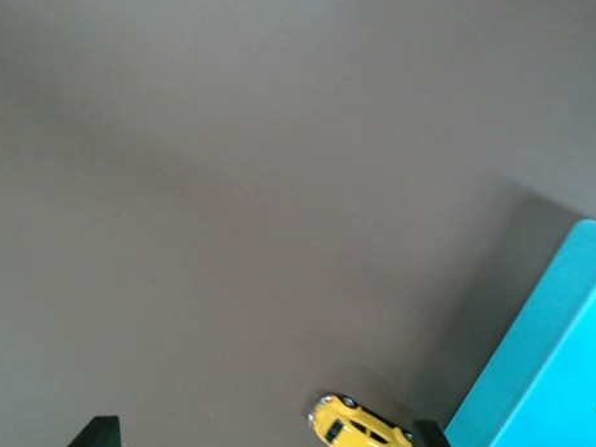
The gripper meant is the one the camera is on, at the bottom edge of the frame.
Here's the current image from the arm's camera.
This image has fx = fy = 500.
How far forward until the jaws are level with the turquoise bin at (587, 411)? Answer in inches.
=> Approx. 10.8in.
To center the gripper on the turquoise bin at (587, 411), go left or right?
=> Hmm, right.
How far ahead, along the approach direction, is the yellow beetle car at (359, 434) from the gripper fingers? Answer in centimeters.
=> 27.8cm forward.
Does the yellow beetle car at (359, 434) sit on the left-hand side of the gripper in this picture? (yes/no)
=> No.
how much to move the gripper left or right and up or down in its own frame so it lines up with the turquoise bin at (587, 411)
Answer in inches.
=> Go 10.8in right and 4.8in down.
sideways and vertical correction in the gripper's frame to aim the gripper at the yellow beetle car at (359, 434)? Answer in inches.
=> Shift 2.5in right and 5.7in down.
